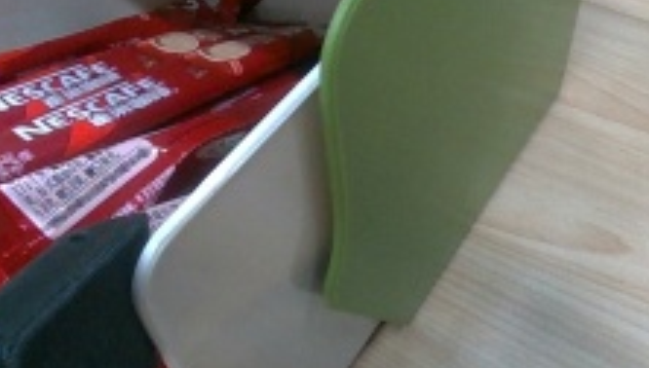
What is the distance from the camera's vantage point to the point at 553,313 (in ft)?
0.640

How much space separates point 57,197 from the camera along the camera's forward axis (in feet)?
0.453

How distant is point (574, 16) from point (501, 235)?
80 mm

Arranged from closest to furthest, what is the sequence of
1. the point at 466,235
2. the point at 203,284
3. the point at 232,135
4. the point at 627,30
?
the point at 203,284 < the point at 232,135 < the point at 466,235 < the point at 627,30

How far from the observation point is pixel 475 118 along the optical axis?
0.169 m

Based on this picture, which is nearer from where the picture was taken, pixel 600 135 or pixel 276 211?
pixel 276 211

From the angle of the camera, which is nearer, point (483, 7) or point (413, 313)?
point (483, 7)

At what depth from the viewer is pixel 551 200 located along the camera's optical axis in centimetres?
22.1

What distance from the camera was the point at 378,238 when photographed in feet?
0.463

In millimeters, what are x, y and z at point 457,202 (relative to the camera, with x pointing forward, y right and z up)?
(188, 40, -6)

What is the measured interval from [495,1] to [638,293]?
109mm

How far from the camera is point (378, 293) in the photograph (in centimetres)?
15.7

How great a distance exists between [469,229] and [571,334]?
47mm

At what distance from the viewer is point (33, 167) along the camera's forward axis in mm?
143

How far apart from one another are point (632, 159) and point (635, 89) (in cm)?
3.6

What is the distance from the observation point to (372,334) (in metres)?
0.199

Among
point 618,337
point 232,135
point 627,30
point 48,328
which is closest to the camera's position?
point 48,328

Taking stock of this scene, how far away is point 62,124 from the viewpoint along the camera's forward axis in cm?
15.5

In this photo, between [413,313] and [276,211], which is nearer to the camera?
[276,211]

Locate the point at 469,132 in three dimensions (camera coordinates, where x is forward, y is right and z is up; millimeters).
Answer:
(169, 39, 13)

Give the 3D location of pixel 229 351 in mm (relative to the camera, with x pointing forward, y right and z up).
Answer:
(107, -16, -29)

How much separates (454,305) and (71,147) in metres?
0.123

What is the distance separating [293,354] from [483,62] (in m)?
0.084
